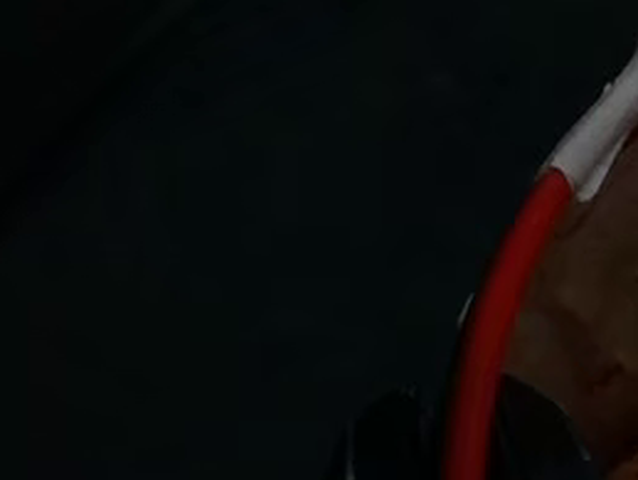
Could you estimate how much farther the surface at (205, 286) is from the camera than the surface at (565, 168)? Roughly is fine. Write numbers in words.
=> Twenty-eight inches
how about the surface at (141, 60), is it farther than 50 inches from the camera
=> No
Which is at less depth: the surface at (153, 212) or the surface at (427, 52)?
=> The surface at (153, 212)
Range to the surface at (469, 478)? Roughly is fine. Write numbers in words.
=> Three inches
